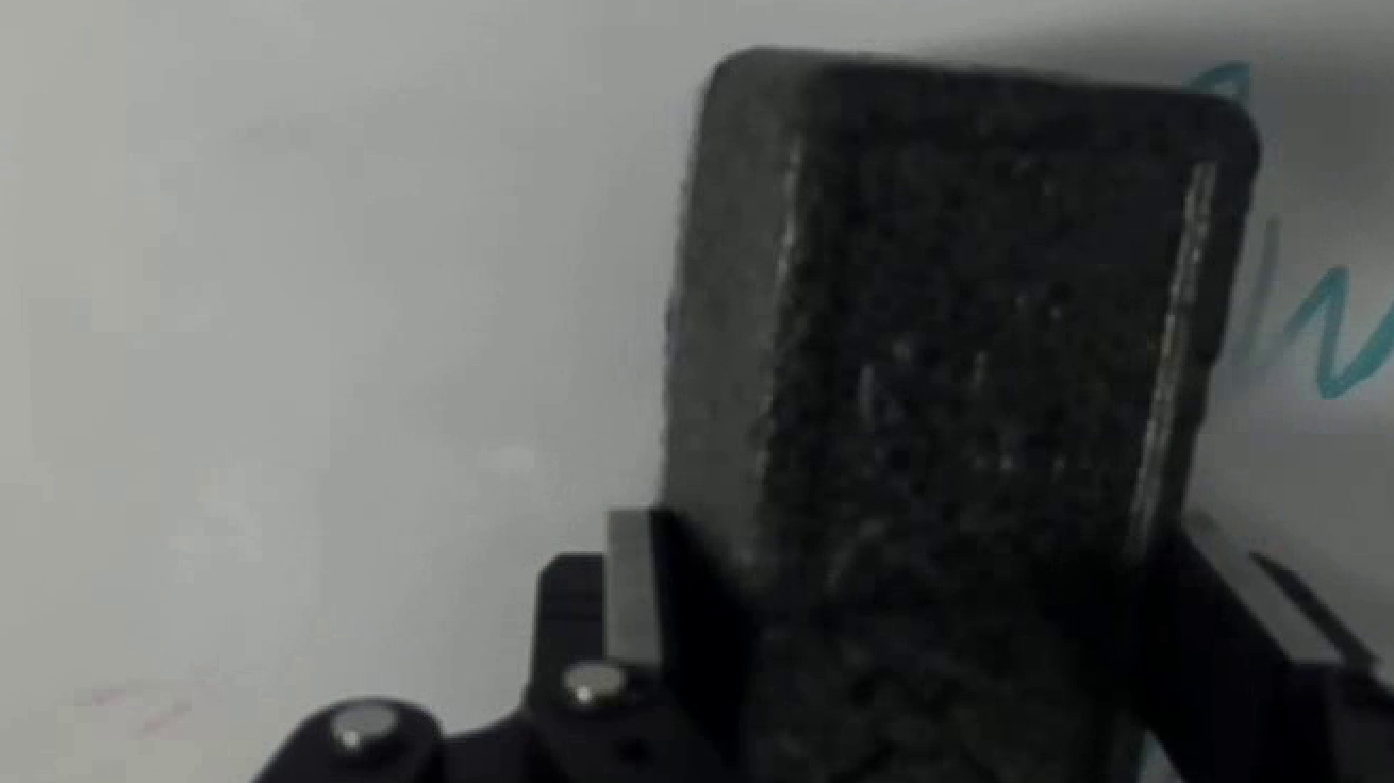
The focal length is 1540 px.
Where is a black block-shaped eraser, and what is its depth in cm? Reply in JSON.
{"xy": [977, 354], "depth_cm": 14.5}
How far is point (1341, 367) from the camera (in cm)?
22.3
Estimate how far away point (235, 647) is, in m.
0.191
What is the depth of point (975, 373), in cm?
14.5
